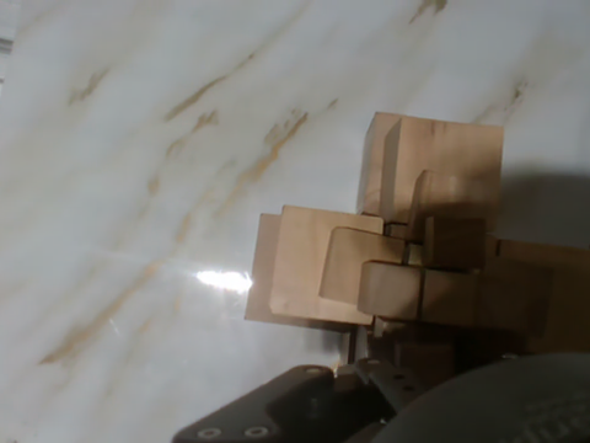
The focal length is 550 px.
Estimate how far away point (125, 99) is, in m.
0.36
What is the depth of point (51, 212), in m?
0.36
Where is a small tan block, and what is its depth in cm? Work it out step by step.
Position in the image: (358, 246)
Opposite edges: (354, 305), (369, 233)
Span in the image = sqrt((369 - 354)^2 + (305 - 233)^2) = 74 px
Actual span ≈ 3.0 cm
Depth = focal length * actual span / span in the image = 550 * 3.0 / 74 = 22.3 cm
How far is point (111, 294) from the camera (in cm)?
35.5
